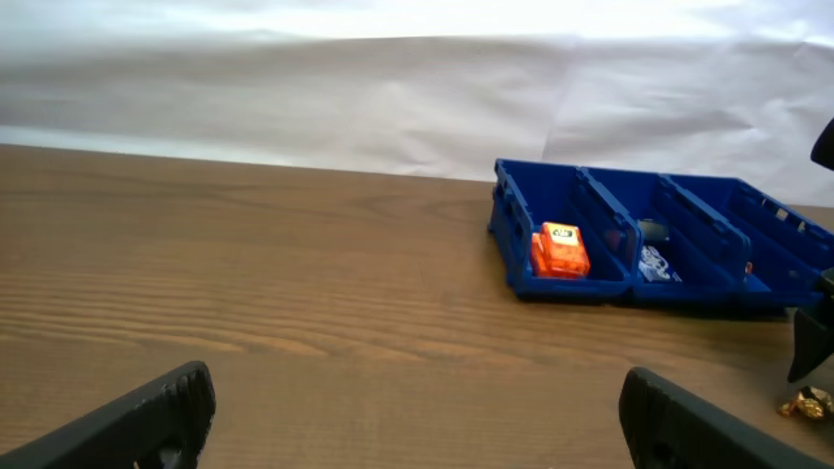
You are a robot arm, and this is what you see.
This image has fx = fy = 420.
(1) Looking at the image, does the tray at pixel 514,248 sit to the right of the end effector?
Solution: Yes.
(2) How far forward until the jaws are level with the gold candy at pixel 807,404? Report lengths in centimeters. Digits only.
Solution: 16.8
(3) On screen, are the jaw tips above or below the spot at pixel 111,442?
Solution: Above.
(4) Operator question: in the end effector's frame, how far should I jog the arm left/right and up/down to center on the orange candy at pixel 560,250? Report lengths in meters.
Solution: right by 0.124, down by 0.114
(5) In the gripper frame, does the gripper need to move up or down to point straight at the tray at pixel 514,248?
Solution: down
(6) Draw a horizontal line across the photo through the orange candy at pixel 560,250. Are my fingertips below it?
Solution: Yes.
